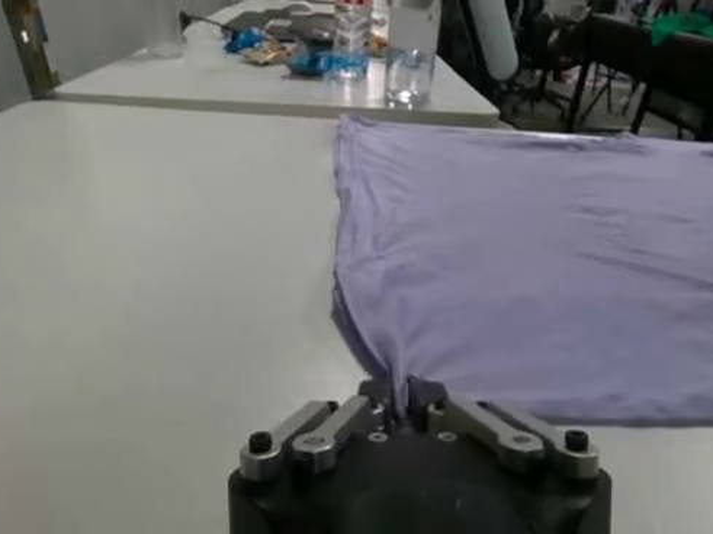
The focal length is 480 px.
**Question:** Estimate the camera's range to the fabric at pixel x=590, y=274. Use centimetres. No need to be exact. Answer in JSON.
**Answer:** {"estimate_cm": 32}

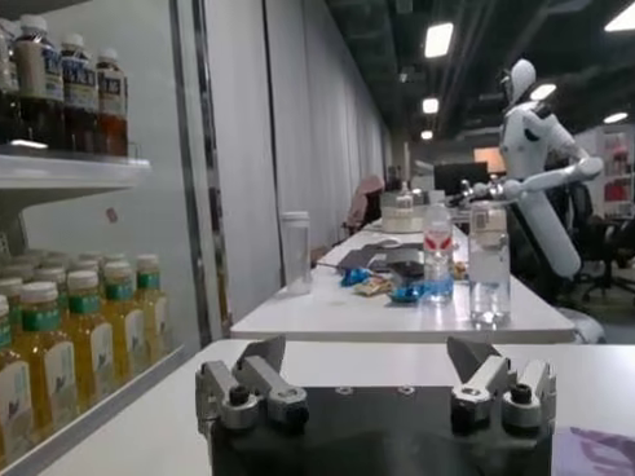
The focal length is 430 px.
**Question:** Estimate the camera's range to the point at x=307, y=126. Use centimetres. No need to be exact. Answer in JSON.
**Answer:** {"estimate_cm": 411}

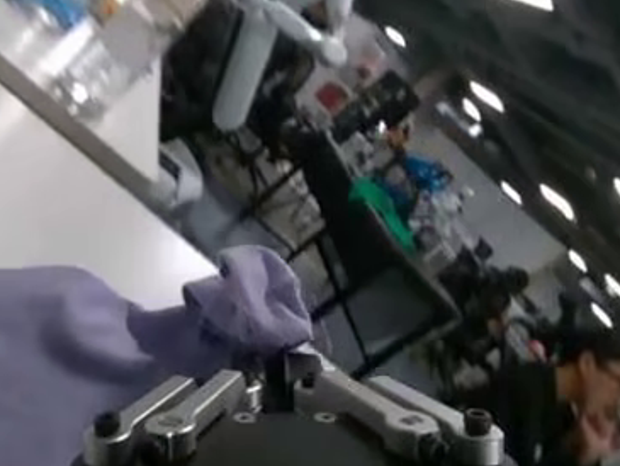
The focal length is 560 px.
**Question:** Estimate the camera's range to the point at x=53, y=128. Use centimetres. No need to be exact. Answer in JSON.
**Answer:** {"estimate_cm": 57}

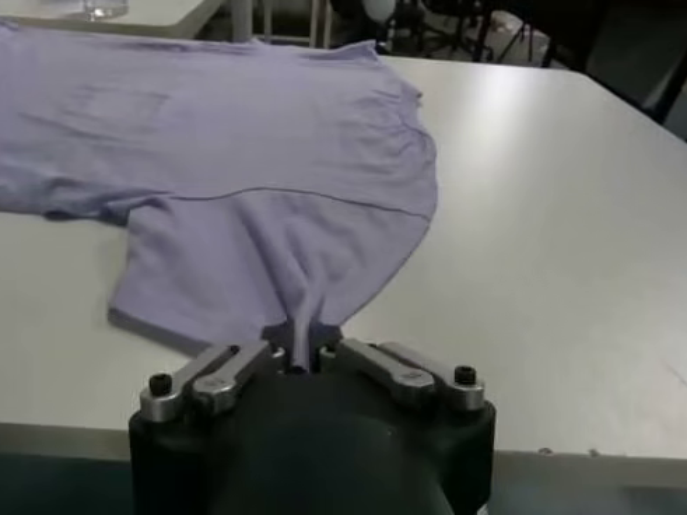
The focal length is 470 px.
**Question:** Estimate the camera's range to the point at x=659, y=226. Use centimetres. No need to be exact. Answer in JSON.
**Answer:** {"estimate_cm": 41}

